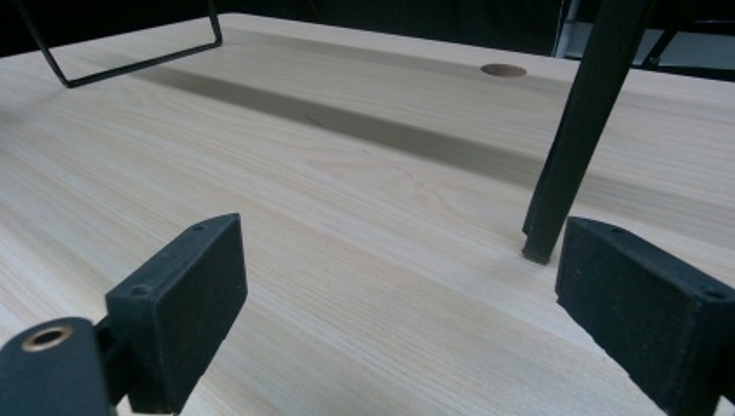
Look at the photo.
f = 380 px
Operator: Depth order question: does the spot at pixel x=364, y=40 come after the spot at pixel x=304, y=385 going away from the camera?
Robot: yes
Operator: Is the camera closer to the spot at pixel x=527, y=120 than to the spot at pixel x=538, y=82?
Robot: yes
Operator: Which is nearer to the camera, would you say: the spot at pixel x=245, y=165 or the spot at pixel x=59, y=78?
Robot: The nearer one is the spot at pixel x=245, y=165.
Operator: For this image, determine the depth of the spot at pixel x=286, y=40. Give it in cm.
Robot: 36.8 cm.
